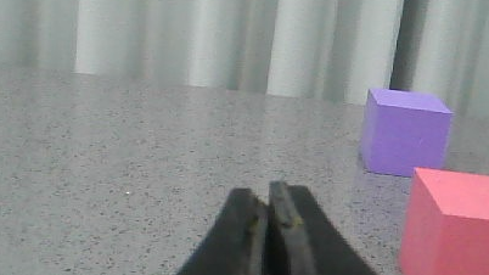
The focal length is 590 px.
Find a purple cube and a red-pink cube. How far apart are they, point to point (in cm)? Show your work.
Purple cube: at (406, 124), depth ≈ 49.1 cm
Red-pink cube: at (482, 242), depth ≈ 29.3 cm
Gap across the image ≈ 4.7 cm
Depth gap = 49.1 − 29.3 = 19.8 cm
Total distance = √(gap across the image² + depth gap²) = √(4.7² + 19.8²) = 20.4 cm
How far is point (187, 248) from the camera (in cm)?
34.8
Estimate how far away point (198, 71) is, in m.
0.72
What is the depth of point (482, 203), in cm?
30.7
